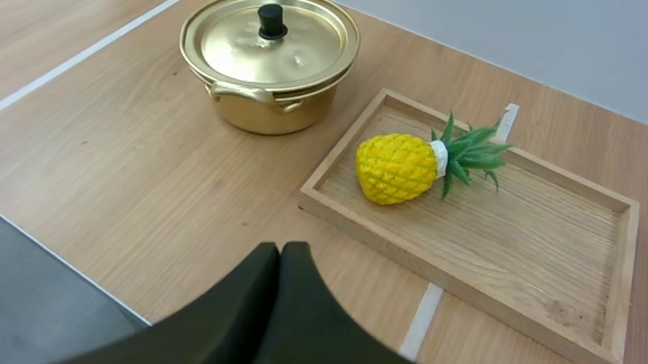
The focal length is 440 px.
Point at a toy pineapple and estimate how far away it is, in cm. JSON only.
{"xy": [400, 166], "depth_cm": 34.1}
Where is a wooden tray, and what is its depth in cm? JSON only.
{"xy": [538, 251], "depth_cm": 36.4}
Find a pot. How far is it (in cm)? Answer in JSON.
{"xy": [270, 52], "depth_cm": 40.0}
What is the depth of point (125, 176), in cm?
39.1
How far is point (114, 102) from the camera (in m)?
0.450
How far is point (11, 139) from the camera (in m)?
0.408
